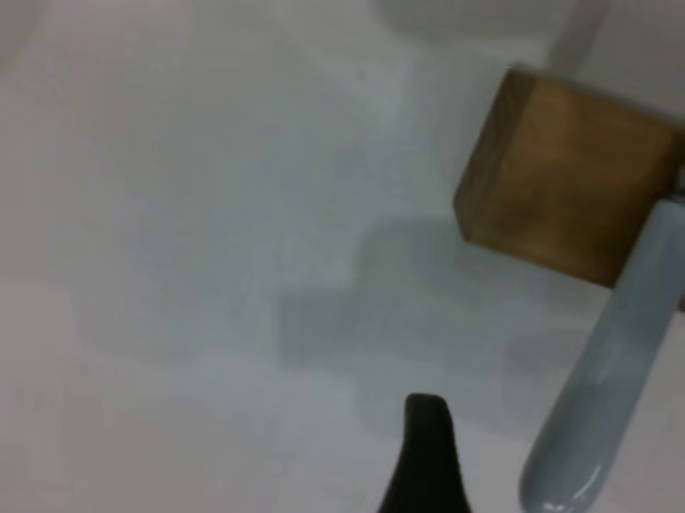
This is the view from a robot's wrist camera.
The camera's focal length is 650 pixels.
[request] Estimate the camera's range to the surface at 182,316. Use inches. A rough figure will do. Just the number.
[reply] 7
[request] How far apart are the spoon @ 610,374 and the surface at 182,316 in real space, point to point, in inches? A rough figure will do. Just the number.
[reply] 4
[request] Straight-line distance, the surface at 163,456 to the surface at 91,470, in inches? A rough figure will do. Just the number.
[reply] 1
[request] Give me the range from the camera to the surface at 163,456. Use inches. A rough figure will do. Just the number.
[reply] 7
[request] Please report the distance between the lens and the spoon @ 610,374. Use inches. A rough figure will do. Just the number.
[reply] 4
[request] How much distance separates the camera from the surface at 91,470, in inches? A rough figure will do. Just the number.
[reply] 8
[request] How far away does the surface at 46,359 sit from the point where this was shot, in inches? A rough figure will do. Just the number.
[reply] 7
